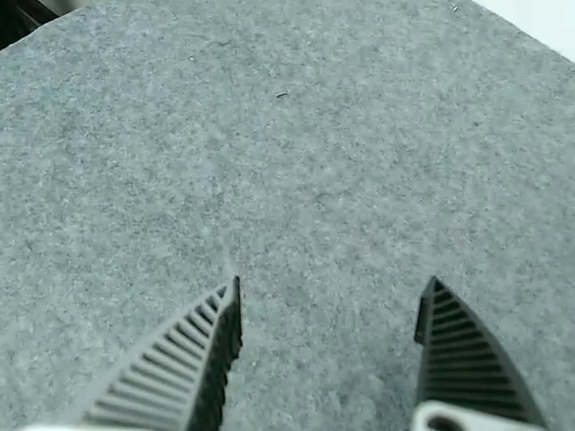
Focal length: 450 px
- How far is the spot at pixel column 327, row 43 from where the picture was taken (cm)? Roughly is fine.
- I'd say 30 centimetres.
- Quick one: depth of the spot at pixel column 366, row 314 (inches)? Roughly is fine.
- Somewhere near 10 inches.
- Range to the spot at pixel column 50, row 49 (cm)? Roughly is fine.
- About 28 centimetres.
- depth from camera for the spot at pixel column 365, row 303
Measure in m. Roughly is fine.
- 0.25 metres from the camera.
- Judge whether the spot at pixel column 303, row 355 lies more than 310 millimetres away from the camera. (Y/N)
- N.
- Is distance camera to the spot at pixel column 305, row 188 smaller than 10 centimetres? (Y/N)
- N.
